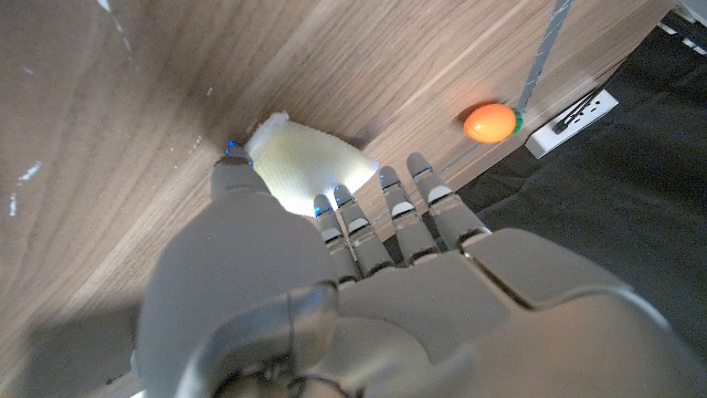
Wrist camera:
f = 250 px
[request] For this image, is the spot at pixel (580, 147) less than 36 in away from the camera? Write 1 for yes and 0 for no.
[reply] 1
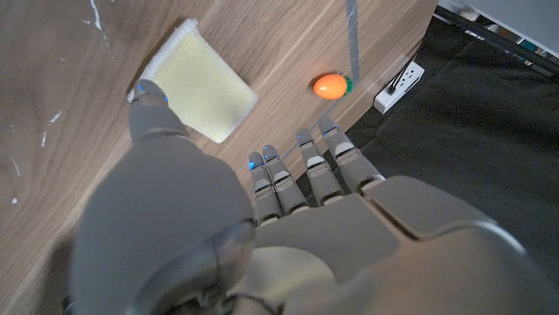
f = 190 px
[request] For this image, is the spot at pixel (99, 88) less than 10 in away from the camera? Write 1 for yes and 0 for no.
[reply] 1
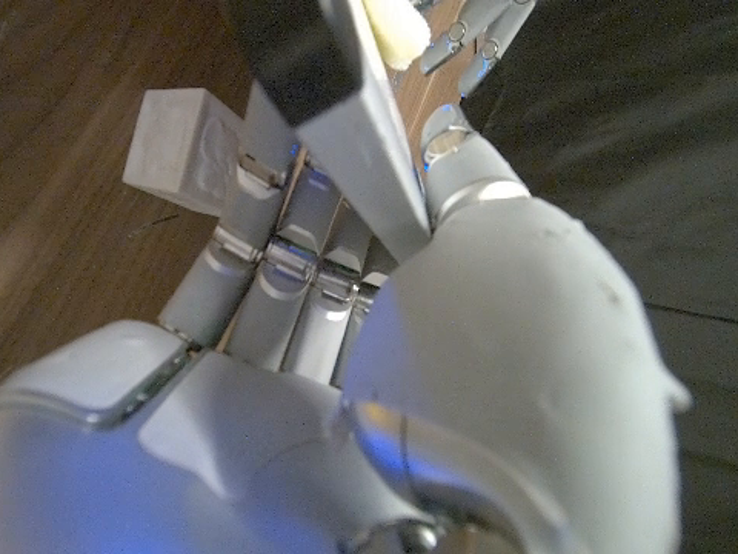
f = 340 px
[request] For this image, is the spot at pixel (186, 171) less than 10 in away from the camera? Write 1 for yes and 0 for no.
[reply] 1
